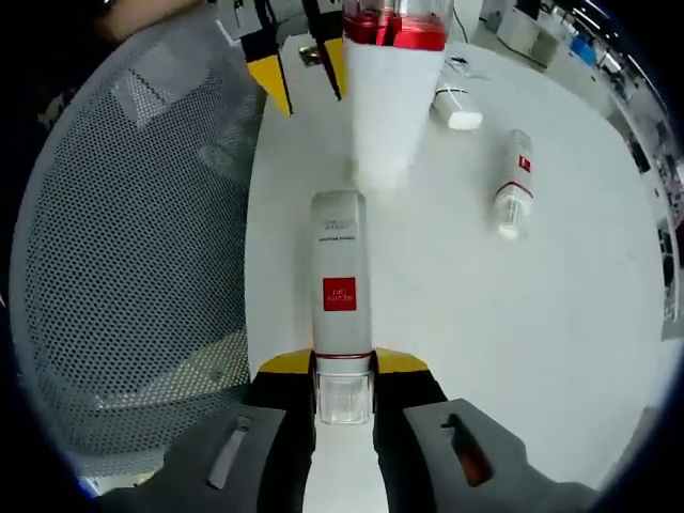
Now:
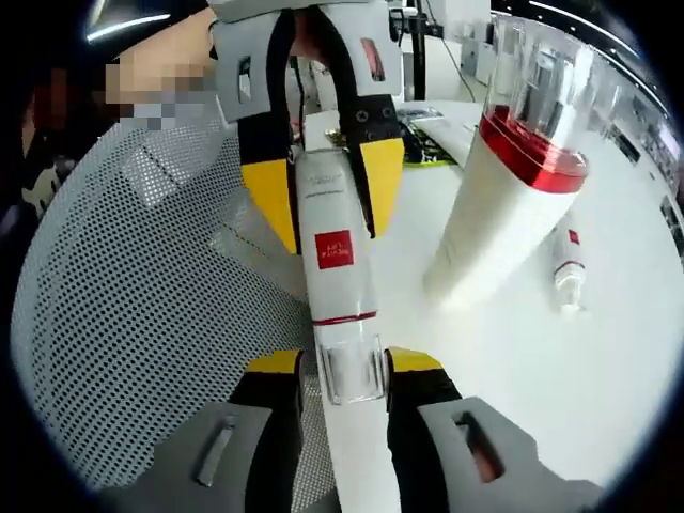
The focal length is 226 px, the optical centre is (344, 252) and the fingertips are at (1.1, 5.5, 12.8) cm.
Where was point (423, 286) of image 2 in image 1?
[347, 172]
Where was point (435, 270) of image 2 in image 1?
[352, 153]
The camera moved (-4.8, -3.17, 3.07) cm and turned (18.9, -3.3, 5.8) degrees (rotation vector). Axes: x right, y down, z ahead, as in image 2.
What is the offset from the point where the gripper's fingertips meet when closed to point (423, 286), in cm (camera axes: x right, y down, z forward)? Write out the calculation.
In image 1: (347, 172)
Lens distortion: small
Corrected for the turn = (347, 172) rotated by (-18.9, 3.3, -5.8) degrees = (356, 249)
Parallax in x = 356 - 423 = -67 px
Pixels from centre = 356 - 344 = 12 px
Depth = (focal length * move right - pixels from centre * move ahead) / parallax = (226 * (-4.8) - 12 * 3.07) / (-67) = (-1084.8 - 36.84) / (-67) = -1121.64 / (-67) = 16.7 cm
Right of the camera: about 6.2 cm
Down from the camera: about 2.7 cm
Offset = (right, down, depth) - fingertips = (6.2, 2.7, 16.7) - (1.1, 5.5, 12.8) = (5.1, -2.8, 3.9) cm
Between the fingers? no
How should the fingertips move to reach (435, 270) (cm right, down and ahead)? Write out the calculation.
In image 1: (352, 153)
Lens distortion: small
Corrected for the turn = (352, 153) rotated by (-18.9, 3.3, -5.8) degrees = (358, 232)
Parallax in x = 358 - 435 = -77 px
Pixels from centre = 358 - 344 = 14 px
Depth = (focal length * move right - pixels from centre * move ahead) / parallax = (226 * (-4.8) - 14 * 3.07) / (-77) = (-1084.8 - 42.98) / (-77) = -1127.78 / (-77) = 14.6 cm
Right of the camera: about 6.2 cm
Down from the camera: about 1.2 cm
Offset = (right, down, depth) - fingertips = (6.2, 1.2, 14.6) - (1.1, 5.5, 12.8) = (5.1, -4.3, 1.8) cm
Between the fingers? no
